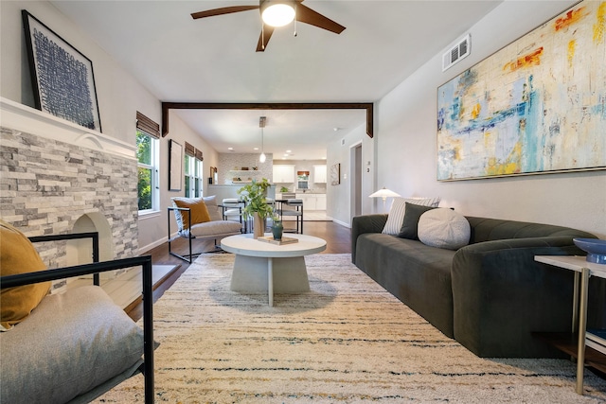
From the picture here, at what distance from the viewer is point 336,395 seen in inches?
46.7

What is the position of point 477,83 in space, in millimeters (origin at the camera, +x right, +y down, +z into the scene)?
(1634, -1107, 2537)

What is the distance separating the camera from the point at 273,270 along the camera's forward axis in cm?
237

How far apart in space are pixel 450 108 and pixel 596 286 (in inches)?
81.8

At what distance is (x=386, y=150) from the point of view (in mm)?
4625

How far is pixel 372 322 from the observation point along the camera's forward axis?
1.88 meters

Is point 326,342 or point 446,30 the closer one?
point 326,342

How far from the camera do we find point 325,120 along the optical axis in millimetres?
5992

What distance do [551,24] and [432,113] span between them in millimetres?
1442

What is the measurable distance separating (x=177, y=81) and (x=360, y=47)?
261 centimetres

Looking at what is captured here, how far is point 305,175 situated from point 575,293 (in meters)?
11.3

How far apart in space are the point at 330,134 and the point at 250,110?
293 centimetres

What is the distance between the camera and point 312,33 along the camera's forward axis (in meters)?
2.74

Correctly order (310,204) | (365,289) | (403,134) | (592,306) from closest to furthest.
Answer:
(592,306) < (365,289) < (403,134) < (310,204)

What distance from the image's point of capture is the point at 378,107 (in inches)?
194

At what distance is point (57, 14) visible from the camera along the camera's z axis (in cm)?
240

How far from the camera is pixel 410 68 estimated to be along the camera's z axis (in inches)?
141

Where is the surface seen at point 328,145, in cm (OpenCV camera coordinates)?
(83, -187, 892)

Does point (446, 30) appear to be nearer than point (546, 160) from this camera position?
No

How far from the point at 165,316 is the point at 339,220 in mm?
6212

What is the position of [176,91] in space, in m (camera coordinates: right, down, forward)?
(-2.00, -1.75, 4.29)

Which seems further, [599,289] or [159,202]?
[159,202]

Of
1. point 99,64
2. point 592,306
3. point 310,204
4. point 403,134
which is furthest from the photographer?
point 310,204
